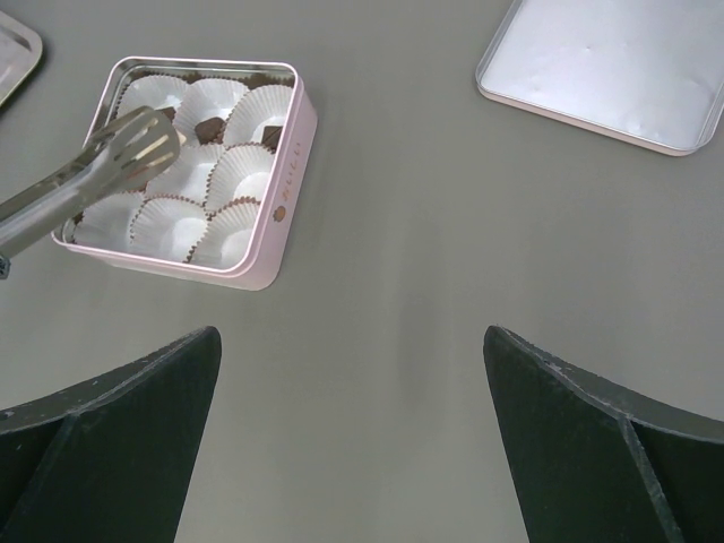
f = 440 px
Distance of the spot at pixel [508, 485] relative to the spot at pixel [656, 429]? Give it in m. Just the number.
0.263
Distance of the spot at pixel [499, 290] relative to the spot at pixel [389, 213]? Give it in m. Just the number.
0.106
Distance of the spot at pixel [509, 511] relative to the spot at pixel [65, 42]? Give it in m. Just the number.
0.637
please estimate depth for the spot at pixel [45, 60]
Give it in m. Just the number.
0.493
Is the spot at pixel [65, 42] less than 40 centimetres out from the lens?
nope
